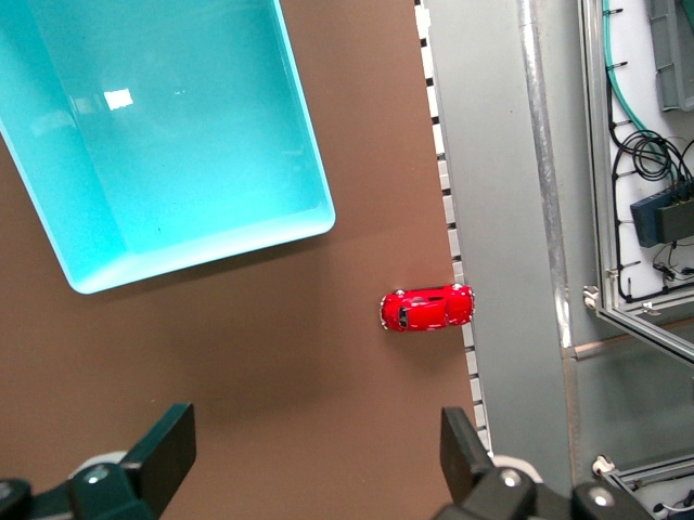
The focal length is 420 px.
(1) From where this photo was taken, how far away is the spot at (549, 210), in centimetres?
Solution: 127.6 centimetres
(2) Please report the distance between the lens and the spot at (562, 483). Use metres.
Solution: 1.541 metres
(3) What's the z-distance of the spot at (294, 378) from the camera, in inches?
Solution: 20.4 inches
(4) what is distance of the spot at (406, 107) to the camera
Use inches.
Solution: 17.7 inches
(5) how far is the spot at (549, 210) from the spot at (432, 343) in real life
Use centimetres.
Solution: 94.6 centimetres
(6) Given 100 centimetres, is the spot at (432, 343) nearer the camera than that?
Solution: yes
